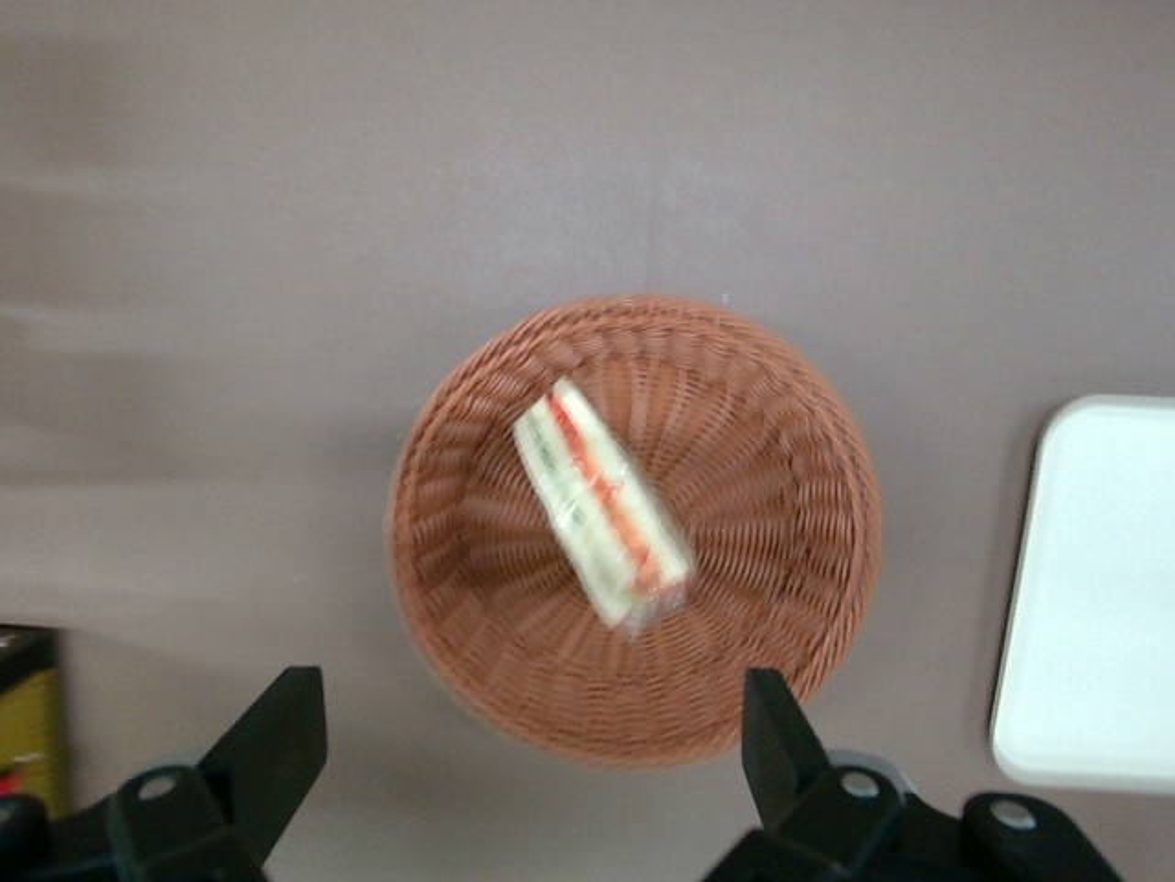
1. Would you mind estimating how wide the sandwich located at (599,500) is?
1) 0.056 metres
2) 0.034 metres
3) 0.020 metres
1
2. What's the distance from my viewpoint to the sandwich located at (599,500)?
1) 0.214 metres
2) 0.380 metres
2
